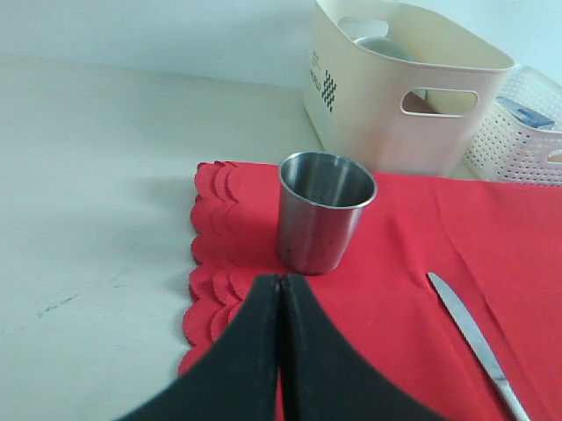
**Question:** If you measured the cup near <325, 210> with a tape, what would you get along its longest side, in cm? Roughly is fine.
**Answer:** approx. 10 cm

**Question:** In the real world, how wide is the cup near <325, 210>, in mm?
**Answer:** approx. 62 mm

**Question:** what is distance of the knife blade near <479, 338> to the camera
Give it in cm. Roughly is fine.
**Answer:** approx. 33 cm

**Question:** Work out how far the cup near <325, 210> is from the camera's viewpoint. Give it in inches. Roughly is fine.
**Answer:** approx. 12 in

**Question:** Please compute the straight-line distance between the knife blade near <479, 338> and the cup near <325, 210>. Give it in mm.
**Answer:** approx. 156 mm

